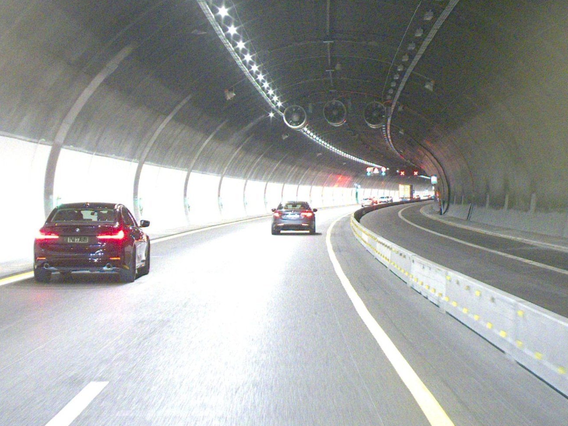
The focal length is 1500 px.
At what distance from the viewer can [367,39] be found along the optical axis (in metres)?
63.9

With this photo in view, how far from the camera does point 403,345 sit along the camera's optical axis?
1556 cm

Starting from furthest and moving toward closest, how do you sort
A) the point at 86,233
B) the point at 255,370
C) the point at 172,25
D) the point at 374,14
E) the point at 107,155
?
1. the point at 374,14
2. the point at 107,155
3. the point at 172,25
4. the point at 86,233
5. the point at 255,370

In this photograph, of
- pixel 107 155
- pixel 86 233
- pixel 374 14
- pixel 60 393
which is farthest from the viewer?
pixel 374 14

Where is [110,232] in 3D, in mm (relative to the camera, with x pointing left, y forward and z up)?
(2970, 25652, -336)

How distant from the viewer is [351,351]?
14984 mm

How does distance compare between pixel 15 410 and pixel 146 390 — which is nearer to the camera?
pixel 15 410

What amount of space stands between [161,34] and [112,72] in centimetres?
210

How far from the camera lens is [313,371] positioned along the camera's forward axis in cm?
1323

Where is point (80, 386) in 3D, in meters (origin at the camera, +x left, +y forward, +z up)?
(1.68, 12.36, -1.42)

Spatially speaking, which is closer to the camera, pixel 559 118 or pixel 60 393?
pixel 60 393

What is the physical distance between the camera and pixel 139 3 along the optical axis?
3754cm

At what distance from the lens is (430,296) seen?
23510 mm

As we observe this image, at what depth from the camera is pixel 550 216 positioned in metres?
61.2

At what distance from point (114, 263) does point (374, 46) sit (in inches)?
1649

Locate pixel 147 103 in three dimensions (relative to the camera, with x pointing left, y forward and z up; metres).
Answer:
(4.83, 52.81, 3.82)

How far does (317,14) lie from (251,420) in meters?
44.5

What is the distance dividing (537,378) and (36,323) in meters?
7.74

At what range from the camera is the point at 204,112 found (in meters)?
69.2

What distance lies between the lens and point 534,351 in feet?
44.2

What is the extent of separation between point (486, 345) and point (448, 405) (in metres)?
4.44

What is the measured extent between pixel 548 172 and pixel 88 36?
99.8ft
